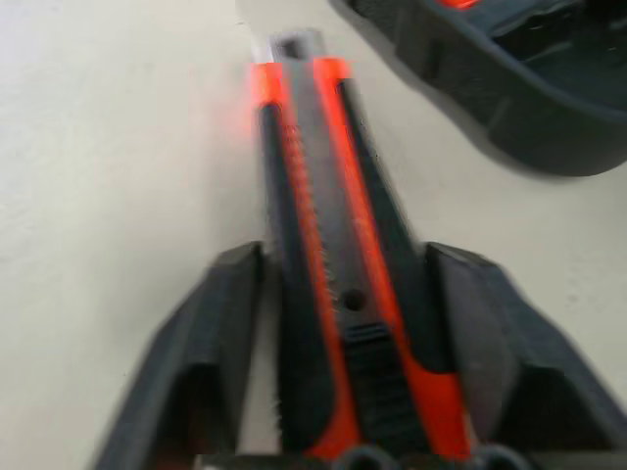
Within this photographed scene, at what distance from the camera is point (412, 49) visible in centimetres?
12.5

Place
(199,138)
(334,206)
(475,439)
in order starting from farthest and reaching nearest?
1. (199,138)
2. (334,206)
3. (475,439)

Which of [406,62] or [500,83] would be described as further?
[406,62]

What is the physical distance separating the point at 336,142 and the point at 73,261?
81 millimetres

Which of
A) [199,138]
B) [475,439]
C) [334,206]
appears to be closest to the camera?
[475,439]

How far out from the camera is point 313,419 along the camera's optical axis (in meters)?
0.075

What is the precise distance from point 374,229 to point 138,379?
61 mm

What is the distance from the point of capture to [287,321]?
0.275ft

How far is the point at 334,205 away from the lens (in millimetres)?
100

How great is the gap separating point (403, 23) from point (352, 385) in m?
0.110

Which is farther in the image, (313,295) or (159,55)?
(159,55)

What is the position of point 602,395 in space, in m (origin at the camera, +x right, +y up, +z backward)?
(0.045, -0.025, -0.060)

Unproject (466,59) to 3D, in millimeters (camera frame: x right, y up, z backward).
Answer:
(44, 51, -110)

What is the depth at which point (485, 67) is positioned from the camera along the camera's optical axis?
10.6 cm

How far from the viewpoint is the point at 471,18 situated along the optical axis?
0.377ft

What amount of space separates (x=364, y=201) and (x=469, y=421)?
5.5cm

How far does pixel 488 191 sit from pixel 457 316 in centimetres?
5.0

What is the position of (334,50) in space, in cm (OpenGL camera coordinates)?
(0.8, 6.9, -14.2)

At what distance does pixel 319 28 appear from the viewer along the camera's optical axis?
0.480 feet

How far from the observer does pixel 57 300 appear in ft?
0.333

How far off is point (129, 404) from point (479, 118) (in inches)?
4.61

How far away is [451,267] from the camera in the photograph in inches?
3.40

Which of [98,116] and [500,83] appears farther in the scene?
[98,116]
